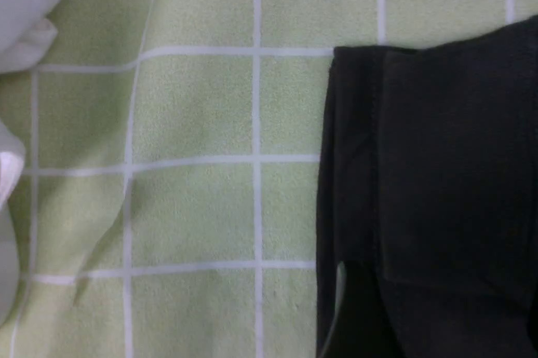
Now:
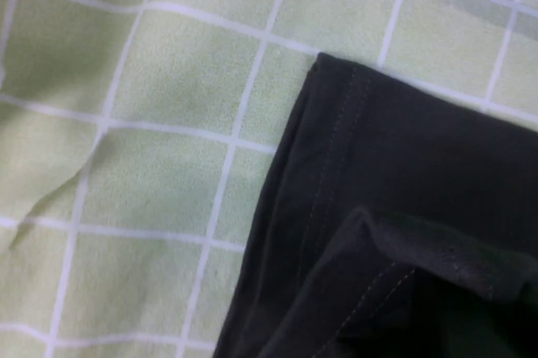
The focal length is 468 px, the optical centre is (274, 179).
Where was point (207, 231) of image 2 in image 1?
[255, 253]
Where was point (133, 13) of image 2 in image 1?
[133, 67]
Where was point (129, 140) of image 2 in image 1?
[155, 181]
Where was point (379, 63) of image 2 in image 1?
[380, 42]
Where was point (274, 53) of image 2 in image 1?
[270, 65]
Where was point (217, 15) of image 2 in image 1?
[206, 44]
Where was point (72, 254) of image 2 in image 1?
[130, 298]
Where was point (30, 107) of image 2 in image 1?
[69, 173]
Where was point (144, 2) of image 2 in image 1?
[139, 54]
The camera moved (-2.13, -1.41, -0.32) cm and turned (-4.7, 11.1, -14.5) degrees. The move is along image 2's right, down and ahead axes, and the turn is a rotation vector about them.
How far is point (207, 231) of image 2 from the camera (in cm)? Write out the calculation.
Match in image 1: (255, 253)
Lens distortion: small
Corrected for the turn = (255, 253) rotated by (4.7, -11.1, 14.5) degrees = (150, 197)
Shift in x = 150 − 207 = -57 px
Pixels from centre = 150 − 274 = -124 px
Depth = (focal length × move right − pixels from centre × move ahead) ÷ shift = (468 × (-2.13) − (-124) × (-0.32)) ÷ (-57) = (-996.84 − 39.68) ÷ (-57) = -1036.52 ÷ (-57) = 18.2 cm
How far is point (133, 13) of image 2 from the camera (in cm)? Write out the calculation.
Match in image 1: (133, 67)
Lens distortion: small
Corrected for the turn = (133, 67) rotated by (4.7, -11.1, 14.5) degrees = (65, -32)
Shift in x = 65 − 133 = -68 px
Pixels from centre = 65 − 274 = -209 px
Depth = (focal length × move right − pixels from centre × move ahead) ÷ shift = (468 × (-2.13) − (-209) × (-0.32)) ÷ (-68) = (-996.84 − 66.88) ÷ (-68) = -1063.72 ÷ (-68) = 15.6 cm
